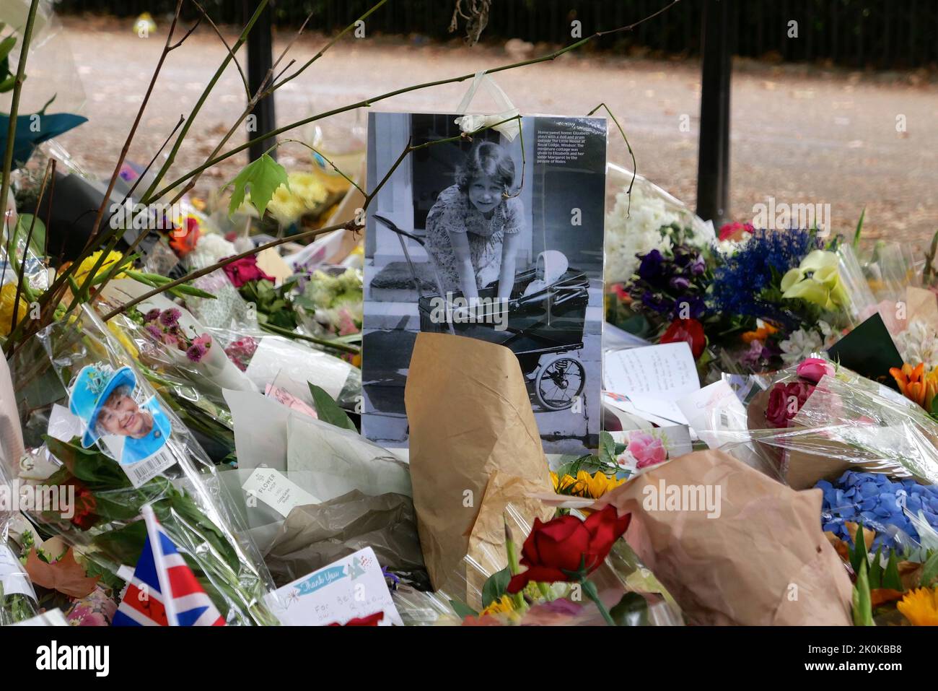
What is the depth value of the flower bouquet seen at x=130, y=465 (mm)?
Roughly 1108 millimeters.

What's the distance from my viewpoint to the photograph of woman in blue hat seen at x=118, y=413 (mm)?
1115 millimeters, roughly.

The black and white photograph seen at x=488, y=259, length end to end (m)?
close to 0.33 meters

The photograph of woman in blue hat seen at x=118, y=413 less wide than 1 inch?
No.

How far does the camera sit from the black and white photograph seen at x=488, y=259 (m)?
The camera is 1.42 meters from the black and white photograph seen at x=488, y=259.

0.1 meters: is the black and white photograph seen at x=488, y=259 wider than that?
Yes.

